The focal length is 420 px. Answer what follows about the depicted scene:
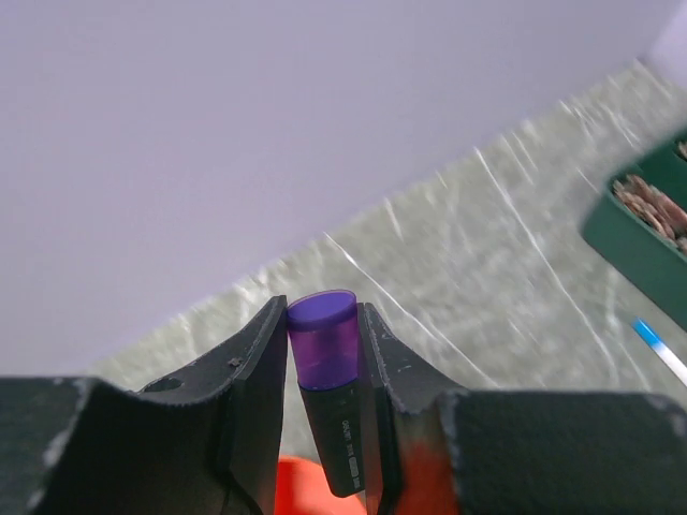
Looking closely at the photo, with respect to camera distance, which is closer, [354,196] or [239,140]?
[239,140]

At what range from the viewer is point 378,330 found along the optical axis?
0.111 metres

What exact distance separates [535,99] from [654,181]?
0.181 meters

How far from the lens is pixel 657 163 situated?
48.5cm

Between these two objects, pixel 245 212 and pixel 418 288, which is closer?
pixel 245 212

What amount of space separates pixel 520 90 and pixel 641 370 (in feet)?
1.162

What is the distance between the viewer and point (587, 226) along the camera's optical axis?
1.583ft

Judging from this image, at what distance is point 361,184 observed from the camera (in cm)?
49.0

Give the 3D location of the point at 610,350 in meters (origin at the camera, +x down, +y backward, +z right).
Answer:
(0.094, -0.435, 0.280)

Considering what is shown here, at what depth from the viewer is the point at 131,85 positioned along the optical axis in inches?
10.60

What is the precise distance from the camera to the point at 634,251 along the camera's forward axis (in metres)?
0.439

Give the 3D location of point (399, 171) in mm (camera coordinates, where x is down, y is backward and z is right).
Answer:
(-109, -515, 71)

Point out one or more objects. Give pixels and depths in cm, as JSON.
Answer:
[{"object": "purple-capped marker", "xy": [339, 430], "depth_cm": 14.3}]

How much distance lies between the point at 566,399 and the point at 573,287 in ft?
1.643

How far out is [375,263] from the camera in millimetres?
496

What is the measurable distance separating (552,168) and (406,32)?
30.3 centimetres

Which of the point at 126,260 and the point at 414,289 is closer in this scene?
the point at 126,260

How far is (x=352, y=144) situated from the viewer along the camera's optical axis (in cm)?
43.3
